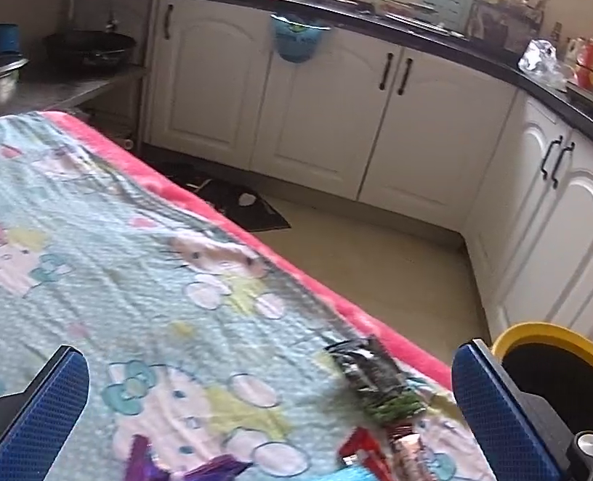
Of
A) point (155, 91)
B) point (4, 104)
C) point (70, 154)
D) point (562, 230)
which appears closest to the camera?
point (70, 154)

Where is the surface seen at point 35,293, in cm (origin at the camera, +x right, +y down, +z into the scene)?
(-20.5, 4.3, 31.0)

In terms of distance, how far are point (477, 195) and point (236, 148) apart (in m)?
0.893

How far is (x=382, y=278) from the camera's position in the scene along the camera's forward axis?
145.3 cm

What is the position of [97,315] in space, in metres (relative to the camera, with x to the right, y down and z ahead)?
(-0.150, 0.058, 0.312)

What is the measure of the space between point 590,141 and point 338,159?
888 mm

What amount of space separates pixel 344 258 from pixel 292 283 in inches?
43.75

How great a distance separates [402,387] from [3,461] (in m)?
0.288

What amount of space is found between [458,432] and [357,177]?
133.5 centimetres

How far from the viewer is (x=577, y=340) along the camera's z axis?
20.30 inches

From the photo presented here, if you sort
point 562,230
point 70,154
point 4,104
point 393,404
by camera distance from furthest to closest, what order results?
point 562,230
point 4,104
point 70,154
point 393,404

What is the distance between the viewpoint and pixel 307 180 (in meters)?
1.623

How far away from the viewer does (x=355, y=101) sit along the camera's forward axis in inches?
56.40

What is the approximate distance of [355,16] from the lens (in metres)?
1.297

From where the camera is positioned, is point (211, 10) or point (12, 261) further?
point (211, 10)

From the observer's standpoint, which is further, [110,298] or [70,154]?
[70,154]

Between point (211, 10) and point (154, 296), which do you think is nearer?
point (154, 296)

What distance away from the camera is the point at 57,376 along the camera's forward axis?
0.089 metres

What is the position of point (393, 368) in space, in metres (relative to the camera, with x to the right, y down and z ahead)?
(0.073, 0.095, 0.319)

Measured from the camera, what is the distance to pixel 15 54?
2.784 ft

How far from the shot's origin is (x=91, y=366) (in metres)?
0.276

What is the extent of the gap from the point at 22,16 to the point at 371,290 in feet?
4.781

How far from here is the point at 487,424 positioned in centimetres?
9.1
